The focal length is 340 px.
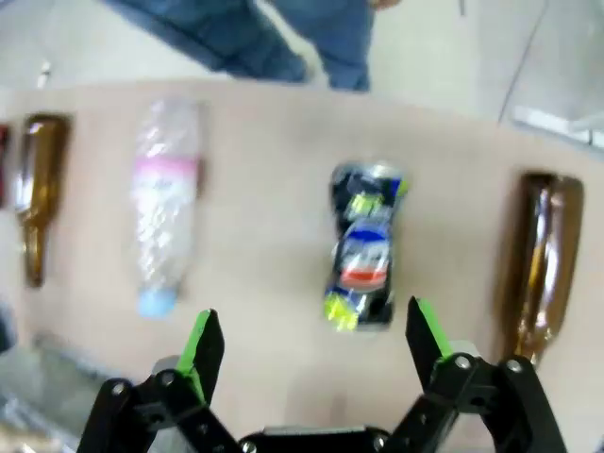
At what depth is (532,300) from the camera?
0.19 m

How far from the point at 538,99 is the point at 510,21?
28.6cm

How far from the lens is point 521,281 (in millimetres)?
204

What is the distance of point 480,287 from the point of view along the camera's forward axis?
0.753ft

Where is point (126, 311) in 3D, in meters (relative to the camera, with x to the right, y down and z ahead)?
(-0.164, 0.072, 0.278)

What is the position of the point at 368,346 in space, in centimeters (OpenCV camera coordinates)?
(4.7, 8.7, 24.8)

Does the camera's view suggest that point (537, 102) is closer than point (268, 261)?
No

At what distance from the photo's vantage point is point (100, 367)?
29.3 cm

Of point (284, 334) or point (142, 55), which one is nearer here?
point (284, 334)

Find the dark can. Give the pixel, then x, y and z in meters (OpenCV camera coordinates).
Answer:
(362, 248), at (0.034, 0.009, 0.207)

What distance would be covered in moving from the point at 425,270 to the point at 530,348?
0.330 feet

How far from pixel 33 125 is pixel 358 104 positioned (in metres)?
0.32

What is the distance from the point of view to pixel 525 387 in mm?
75

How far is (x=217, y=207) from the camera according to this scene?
0.27 metres

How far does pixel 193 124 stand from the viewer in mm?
252

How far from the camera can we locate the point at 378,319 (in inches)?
8.30

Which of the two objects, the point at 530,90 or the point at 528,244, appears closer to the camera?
the point at 528,244

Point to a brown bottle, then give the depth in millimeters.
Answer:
(540,265), 190 millimeters

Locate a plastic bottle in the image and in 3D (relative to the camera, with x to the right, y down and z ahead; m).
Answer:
(162, 211), at (-0.113, -0.017, 0.252)

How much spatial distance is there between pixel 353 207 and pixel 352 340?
106 mm
